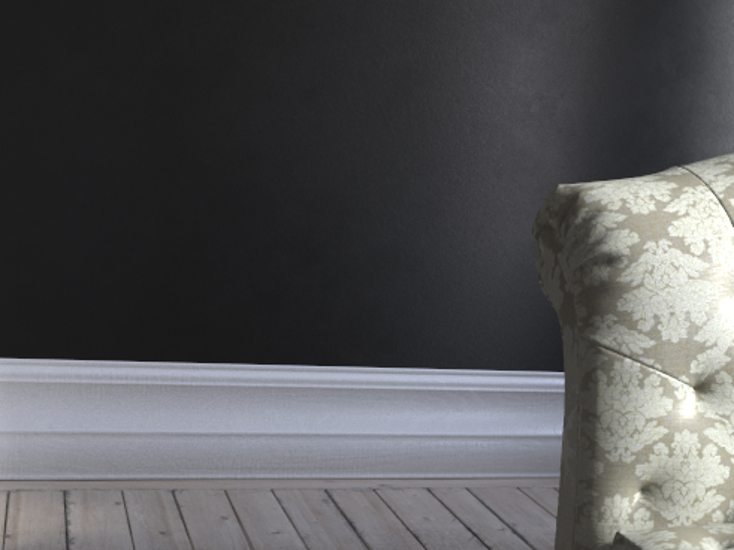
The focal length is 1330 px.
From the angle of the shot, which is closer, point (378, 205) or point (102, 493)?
point (102, 493)

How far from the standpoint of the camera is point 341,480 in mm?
3863

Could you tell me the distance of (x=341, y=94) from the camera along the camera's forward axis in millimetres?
3794

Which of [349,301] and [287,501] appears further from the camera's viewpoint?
[349,301]

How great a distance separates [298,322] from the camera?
151 inches

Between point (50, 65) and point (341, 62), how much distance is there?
2.56 ft

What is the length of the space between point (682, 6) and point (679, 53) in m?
0.14

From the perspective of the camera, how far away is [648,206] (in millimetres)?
2137

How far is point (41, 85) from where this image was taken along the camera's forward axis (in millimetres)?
3611

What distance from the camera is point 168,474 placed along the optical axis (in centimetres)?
376

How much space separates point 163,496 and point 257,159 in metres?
0.96

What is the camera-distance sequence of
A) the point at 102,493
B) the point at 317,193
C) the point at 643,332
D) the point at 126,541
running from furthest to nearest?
the point at 317,193, the point at 102,493, the point at 126,541, the point at 643,332

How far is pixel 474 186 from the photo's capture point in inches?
154

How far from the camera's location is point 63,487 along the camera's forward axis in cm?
363

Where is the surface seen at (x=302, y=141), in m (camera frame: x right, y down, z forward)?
(-0.18, -0.37, 3.78)

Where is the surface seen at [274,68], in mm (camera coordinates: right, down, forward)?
(-253, -572, 3743)

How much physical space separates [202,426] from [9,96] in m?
1.03

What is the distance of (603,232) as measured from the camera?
2115 millimetres

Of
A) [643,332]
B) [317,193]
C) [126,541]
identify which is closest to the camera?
[643,332]

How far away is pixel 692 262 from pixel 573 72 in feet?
6.40

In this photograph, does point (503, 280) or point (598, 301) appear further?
point (503, 280)

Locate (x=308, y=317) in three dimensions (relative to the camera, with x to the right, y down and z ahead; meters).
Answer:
(-0.17, 0.12, 3.84)

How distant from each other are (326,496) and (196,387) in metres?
0.48
